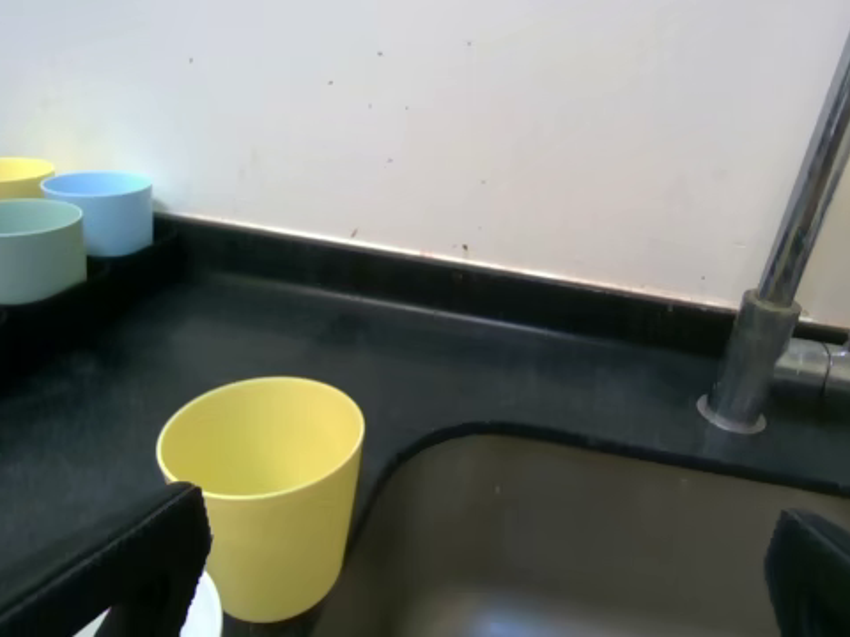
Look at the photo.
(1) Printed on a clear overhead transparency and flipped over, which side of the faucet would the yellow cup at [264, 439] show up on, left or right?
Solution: right
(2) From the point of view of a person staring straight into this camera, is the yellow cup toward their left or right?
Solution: right
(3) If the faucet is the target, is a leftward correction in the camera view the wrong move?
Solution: yes
